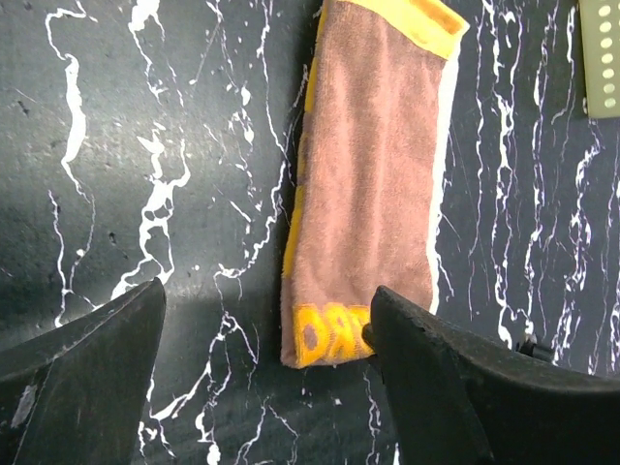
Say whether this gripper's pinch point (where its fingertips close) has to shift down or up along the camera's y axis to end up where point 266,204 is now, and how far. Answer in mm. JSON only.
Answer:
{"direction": "up", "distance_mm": 37}

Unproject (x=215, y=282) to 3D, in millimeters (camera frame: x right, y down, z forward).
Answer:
(-55, 29, 238)

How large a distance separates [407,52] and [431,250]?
152 millimetres

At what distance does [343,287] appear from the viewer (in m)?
0.273

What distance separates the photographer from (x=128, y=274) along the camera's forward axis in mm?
208

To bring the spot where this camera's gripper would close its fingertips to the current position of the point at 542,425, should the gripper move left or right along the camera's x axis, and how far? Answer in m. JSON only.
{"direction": "right", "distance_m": 0.046}

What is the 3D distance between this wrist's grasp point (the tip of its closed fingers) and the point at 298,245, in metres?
0.103

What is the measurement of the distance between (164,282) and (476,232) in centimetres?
27.9

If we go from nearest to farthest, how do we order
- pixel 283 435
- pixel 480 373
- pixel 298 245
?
pixel 480 373
pixel 298 245
pixel 283 435

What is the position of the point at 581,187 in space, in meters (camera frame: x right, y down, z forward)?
(0.302, -0.050, 0.494)

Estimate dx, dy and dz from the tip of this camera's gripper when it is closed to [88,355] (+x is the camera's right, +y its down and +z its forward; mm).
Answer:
(-31, 6, -64)

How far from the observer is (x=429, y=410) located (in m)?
0.092

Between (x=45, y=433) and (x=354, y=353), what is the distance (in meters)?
0.219

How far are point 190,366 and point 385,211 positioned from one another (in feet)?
0.522

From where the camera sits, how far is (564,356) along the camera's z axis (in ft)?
1.683

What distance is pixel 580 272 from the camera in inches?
20.27

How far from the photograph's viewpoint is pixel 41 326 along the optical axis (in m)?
0.186

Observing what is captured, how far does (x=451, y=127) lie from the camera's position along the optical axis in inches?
13.78

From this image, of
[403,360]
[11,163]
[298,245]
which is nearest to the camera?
[403,360]

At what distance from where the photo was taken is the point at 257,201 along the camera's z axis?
25.0cm

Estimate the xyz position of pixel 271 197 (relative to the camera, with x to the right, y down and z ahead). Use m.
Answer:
(-0.024, -0.021, 0.255)

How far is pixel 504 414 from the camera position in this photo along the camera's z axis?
0.064 meters

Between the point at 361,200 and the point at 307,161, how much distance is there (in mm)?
49

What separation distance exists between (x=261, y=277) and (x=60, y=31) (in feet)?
0.538

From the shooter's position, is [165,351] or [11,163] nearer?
[11,163]

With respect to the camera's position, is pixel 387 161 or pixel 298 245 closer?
pixel 298 245

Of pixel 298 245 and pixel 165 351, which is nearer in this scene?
pixel 165 351
